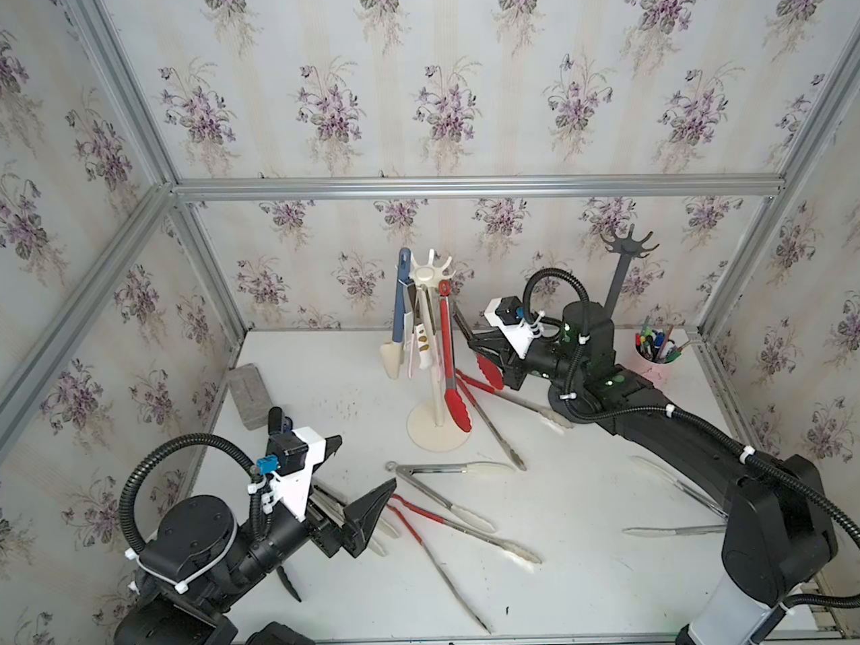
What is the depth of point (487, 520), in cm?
89.4
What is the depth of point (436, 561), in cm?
86.8
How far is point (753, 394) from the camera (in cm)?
112.5
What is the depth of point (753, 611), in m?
0.534
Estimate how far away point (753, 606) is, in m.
0.523
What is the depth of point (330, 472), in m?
0.976
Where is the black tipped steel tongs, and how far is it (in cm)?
(283, 573), 82.6 cm
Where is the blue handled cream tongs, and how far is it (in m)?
(389, 355), 0.867 m
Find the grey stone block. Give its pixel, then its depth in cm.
(253, 402), 105.1 cm
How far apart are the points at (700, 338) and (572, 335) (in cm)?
76.1
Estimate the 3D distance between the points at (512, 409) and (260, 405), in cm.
53.8
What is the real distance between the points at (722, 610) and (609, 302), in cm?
50.9
